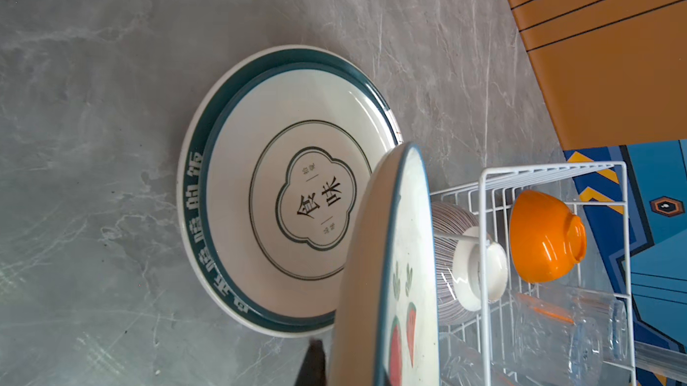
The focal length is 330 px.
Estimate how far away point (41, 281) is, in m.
0.181
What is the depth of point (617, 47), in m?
0.487
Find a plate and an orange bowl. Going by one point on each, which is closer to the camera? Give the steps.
Plate: pixel (293, 131), depth ≈ 25.2 cm
Orange bowl: pixel (546, 229), depth ≈ 39.5 cm
Comparison: 25.2 < 39.5
Closer: plate
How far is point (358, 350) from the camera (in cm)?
7.1
